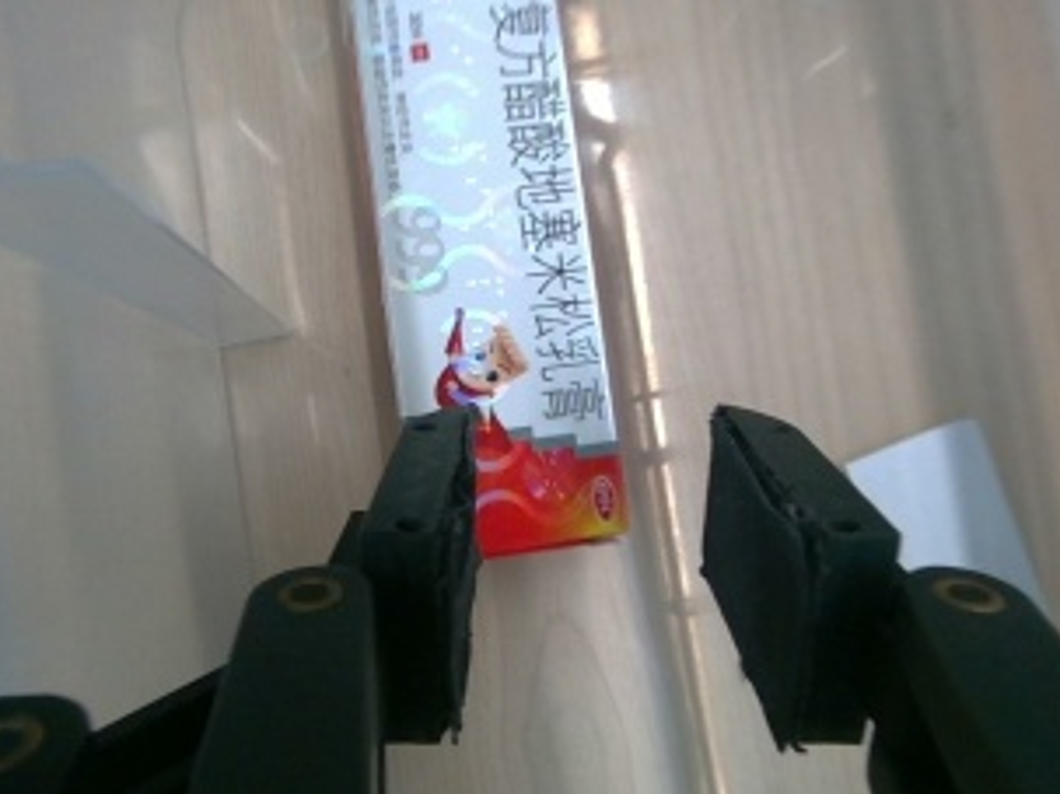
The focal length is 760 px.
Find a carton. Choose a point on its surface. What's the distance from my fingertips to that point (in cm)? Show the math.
Where the fingertips would meet: pixel (590, 477), depth ~ 11.2 cm
Carton: pixel (498, 264), depth ~ 14.0 cm
Ahead = object depth - fingertip depth = 14.0 - 11.2 = 2.8 cm
Right of the fingertips ~ -1.5 cm
Down from the fingertips ~ -3.7 cm
Straight-line distance = sqrt(ahead**2 + right**2 + down**2) = sqrt(2.8**2 + (-1.5)**2 + (-3.7)**2) = 4.9 cm
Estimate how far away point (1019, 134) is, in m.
0.18
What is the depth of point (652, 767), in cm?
16.5
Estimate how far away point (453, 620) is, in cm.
8.2
